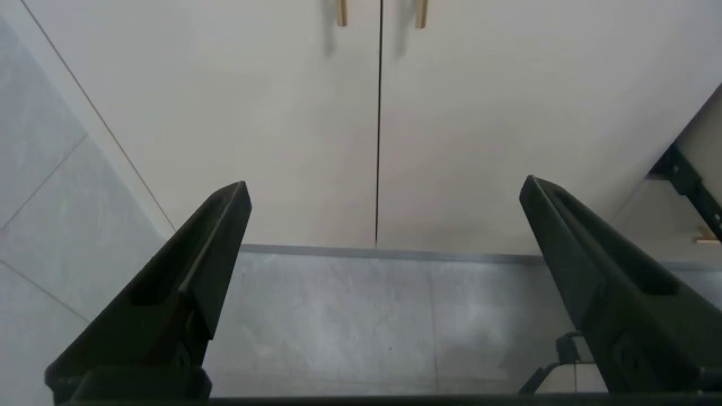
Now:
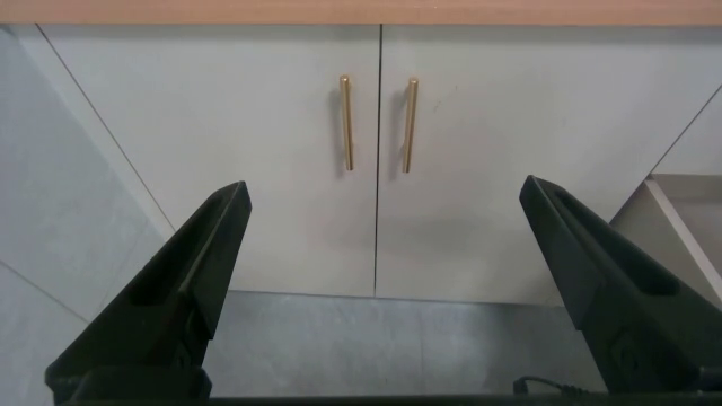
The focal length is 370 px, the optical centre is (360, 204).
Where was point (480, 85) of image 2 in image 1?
out of view
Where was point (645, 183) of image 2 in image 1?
out of view
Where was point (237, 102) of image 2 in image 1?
out of view
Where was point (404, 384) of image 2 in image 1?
[412, 352]
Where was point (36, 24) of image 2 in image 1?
out of view
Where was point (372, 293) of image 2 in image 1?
[373, 246]
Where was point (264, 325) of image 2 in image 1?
[244, 287]
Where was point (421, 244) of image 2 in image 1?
[434, 164]
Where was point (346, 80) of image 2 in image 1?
out of view
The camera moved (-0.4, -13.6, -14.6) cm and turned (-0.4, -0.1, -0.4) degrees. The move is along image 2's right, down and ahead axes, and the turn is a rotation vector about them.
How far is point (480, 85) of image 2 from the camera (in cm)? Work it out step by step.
In image 1: out of view, so can't triangulate
Estimated depth ~ 43.0 cm
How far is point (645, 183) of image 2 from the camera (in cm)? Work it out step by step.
In image 1: out of view, so can't triangulate
Estimated depth ~ 56.3 cm
